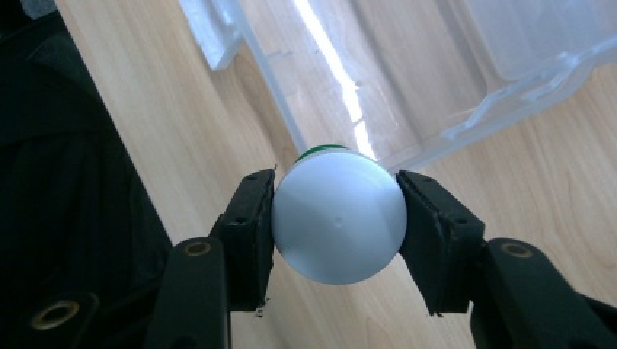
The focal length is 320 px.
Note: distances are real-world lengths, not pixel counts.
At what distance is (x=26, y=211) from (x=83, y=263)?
0.253 ft

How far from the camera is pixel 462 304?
74mm

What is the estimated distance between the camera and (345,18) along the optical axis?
29.2cm

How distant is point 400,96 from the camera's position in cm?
29.1

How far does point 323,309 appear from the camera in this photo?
0.962ft

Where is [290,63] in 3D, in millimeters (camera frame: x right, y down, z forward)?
(-16, -103, 292)

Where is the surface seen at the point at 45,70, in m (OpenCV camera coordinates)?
(-0.273, -0.108, 0.327)

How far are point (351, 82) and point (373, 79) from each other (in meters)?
0.020

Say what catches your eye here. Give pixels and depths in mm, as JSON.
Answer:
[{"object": "white-capped bottle", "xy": [338, 217], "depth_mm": 85}]

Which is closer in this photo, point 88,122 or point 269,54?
point 269,54

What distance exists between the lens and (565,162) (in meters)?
0.291

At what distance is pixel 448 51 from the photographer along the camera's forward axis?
11.46 inches

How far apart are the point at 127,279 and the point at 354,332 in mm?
268

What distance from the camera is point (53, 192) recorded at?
1.049 ft

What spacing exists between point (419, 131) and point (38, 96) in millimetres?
378

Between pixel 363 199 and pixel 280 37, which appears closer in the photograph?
pixel 363 199

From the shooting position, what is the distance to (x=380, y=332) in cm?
29.3
